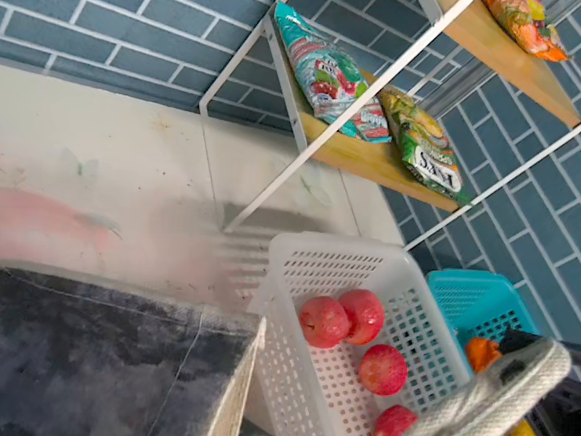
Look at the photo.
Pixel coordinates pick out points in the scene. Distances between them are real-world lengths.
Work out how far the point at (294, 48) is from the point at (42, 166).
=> 299 mm
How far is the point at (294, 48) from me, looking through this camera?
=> 597 mm
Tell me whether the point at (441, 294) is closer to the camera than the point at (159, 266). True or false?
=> False
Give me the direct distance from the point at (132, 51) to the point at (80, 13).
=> 84 mm
